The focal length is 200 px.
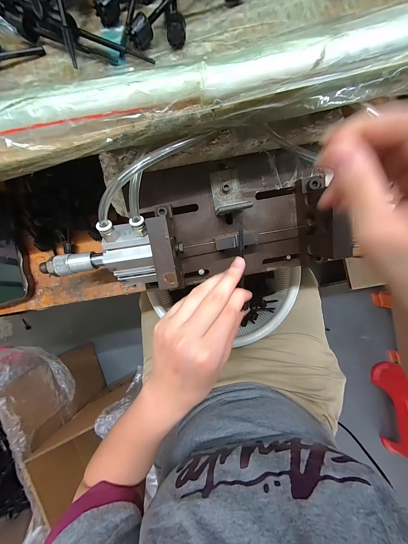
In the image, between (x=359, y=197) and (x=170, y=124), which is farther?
(x=170, y=124)

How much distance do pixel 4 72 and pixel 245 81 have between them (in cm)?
19.8

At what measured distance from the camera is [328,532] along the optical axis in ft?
0.50

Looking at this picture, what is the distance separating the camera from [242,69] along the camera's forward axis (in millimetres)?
144

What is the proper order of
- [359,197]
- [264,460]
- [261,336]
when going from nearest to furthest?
[359,197]
[264,460]
[261,336]

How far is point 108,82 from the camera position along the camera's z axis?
5.63 inches

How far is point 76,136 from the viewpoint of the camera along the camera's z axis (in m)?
0.16

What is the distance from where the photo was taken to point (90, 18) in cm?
16.9

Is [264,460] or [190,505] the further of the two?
[264,460]

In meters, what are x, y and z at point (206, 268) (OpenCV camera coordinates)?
(0.004, -0.005, 0.271)

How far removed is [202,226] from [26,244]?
26.2 centimetres

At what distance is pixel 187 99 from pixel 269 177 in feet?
0.44

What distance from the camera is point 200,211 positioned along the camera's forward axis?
254 mm

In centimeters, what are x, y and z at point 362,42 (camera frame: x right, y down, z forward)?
(11.4, -16.5, 14.5)

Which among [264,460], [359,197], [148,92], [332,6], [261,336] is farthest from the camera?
[261,336]

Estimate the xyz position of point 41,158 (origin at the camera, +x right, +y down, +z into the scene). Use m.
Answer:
(-0.131, -0.091, 0.162)

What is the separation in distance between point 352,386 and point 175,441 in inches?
43.93

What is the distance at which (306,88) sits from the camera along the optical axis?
0.515ft

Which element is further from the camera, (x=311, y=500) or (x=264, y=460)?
(x=264, y=460)

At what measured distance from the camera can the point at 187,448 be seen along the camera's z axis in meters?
0.29

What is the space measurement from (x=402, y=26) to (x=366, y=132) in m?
0.12

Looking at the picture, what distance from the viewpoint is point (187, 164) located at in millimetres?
257

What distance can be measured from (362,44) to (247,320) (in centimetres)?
46.7
